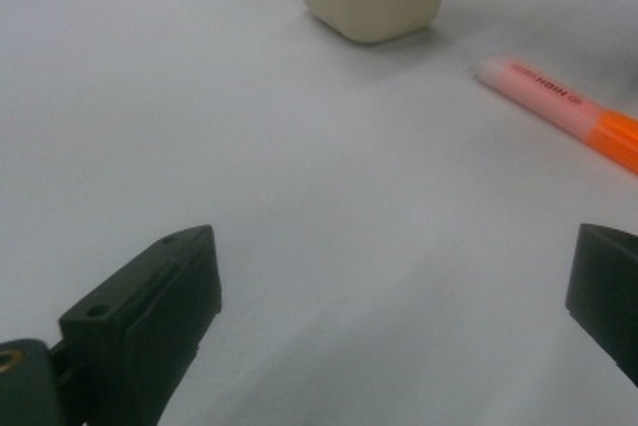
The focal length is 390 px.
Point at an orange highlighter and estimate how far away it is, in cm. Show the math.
Location: (613, 132)
Edges: (567, 130), (584, 98)
Size in pixels = √((584 − 567)² + (130 − 98)²) = 36 px
True size ≈ 2.0 cm
Depth = focal length × true size ÷ size in pixels = 390 × 2.0 ÷ 36 = 21.7 cm
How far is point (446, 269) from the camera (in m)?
0.158
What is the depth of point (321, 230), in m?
0.167
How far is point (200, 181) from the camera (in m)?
0.180
